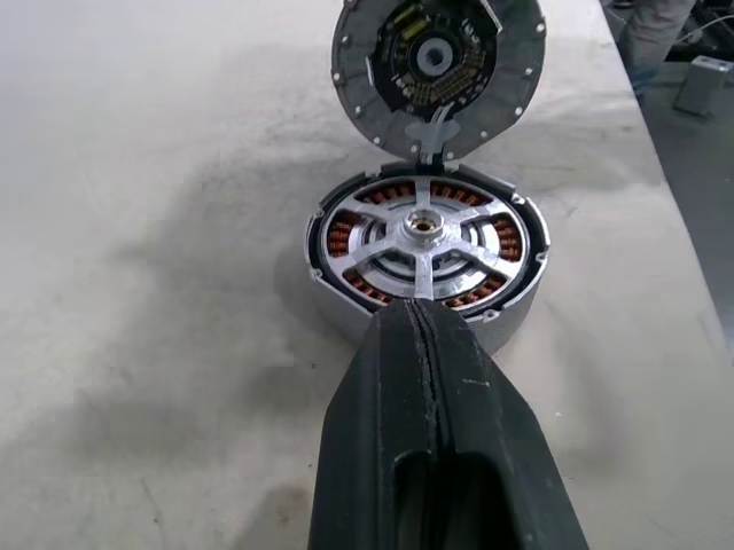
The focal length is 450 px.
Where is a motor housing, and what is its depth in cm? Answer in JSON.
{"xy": [505, 321], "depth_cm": 15.0}
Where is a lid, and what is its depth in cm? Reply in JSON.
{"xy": [438, 57], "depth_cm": 17.2}
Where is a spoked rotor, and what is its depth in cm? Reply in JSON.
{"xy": [421, 226], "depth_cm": 17.2}
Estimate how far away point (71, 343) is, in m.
0.183
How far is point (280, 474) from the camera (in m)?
0.143
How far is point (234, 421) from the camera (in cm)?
15.6
